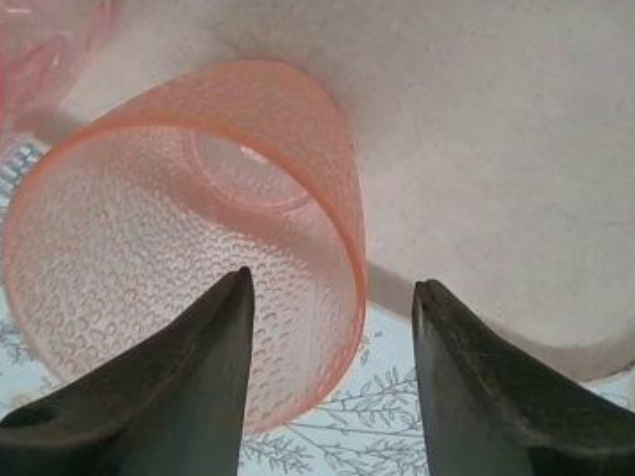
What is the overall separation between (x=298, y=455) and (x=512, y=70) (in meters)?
0.18

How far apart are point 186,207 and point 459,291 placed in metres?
0.10

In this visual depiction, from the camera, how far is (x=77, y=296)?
0.17m

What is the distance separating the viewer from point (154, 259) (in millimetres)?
195

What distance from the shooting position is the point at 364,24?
210mm

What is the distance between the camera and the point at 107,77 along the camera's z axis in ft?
0.75

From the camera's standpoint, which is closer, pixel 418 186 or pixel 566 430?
pixel 566 430

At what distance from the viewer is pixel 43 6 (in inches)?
6.87

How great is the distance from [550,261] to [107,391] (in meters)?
0.19

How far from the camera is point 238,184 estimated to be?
0.777 ft

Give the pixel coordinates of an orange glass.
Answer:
(177, 241)

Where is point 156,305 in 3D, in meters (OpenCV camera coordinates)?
(-0.042, 0.018, 0.186)

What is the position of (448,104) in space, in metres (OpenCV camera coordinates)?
(0.042, -0.042, 0.219)

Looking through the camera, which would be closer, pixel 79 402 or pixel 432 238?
pixel 79 402

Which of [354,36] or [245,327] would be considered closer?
[245,327]

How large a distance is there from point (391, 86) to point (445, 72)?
1.7 centimetres

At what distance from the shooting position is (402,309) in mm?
258

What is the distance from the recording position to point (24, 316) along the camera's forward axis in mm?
153
